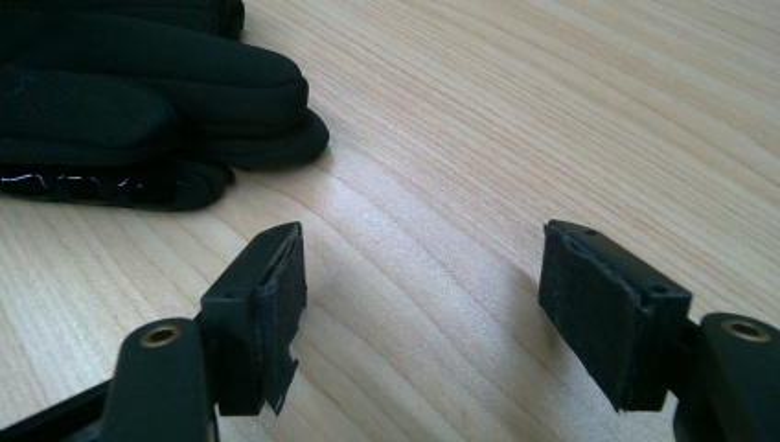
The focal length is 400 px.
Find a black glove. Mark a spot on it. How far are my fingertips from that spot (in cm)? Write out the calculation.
Where the fingertips would meet: at (420, 251), depth ≈ 11.2 cm
Black glove: at (144, 102), depth ≈ 10.8 cm
Forward = object depth - fingertip depth = 10.8 - 11.2 = -0.4 cm
Right of the fingertips ≈ -7.5 cm
Down from the fingertips ≈ -4.1 cm
Straight-line distance = √(forward² + right² + down²) = √((-0.4)² + (-7.5)² + (-4.1)²) = 8.6 cm
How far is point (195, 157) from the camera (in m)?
0.121
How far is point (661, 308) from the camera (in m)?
0.061
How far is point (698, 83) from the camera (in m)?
0.151
